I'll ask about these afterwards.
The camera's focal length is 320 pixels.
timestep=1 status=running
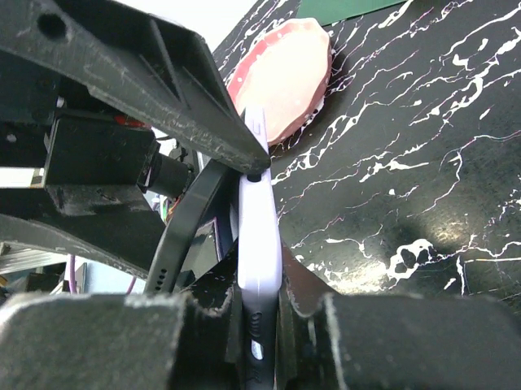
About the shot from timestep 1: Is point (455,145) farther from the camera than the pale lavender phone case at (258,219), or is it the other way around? Point (455,145)
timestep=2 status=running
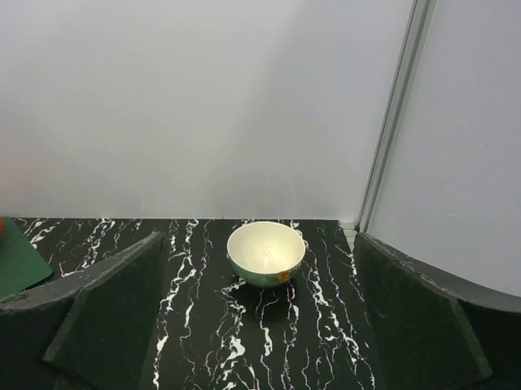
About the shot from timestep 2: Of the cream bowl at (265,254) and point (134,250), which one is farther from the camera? The cream bowl at (265,254)
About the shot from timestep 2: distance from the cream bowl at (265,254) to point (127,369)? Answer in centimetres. 58.5 cm
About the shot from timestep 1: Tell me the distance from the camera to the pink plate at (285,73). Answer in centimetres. 43.9 cm
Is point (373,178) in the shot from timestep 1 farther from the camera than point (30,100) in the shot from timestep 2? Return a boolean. False
